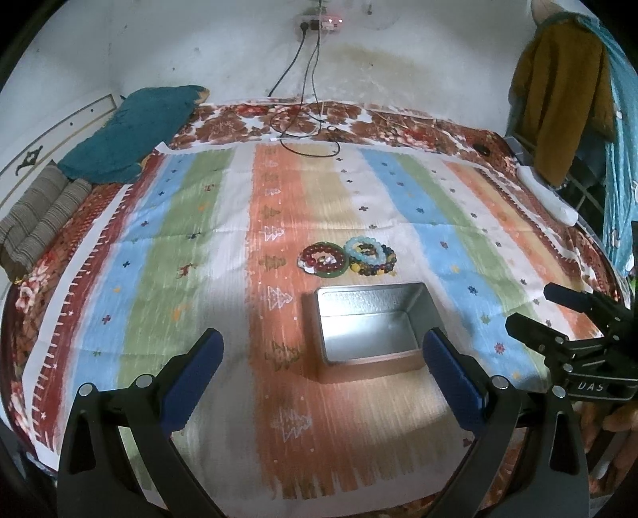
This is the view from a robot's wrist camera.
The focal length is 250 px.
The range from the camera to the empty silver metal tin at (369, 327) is 311 mm.
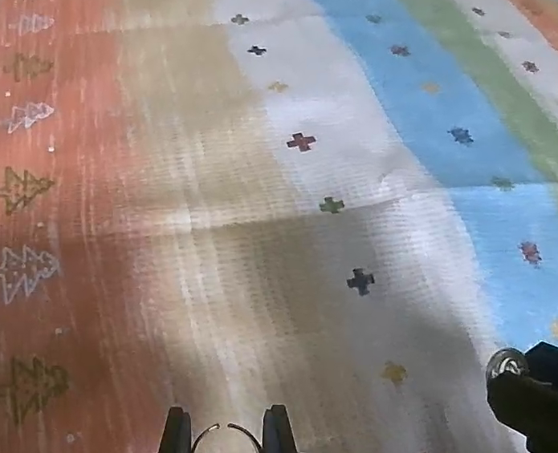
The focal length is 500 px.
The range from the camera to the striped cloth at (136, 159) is 313 mm.
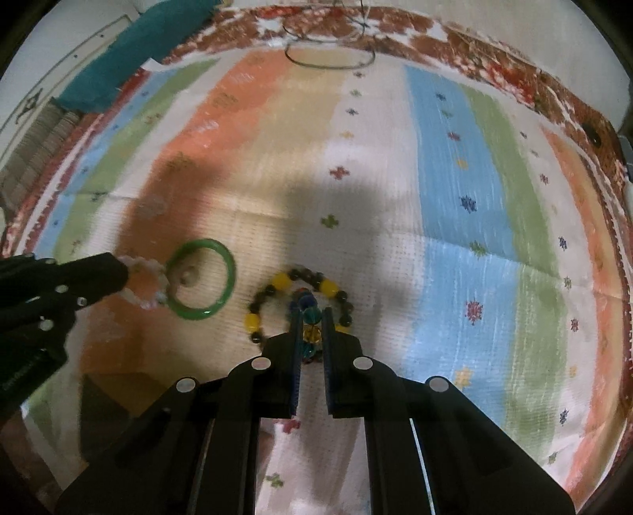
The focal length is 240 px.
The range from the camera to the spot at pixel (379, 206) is 216 mm.
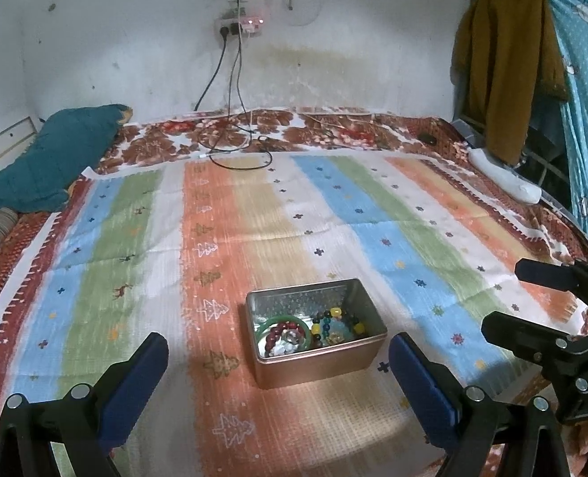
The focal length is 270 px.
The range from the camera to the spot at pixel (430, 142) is 1095 mm.
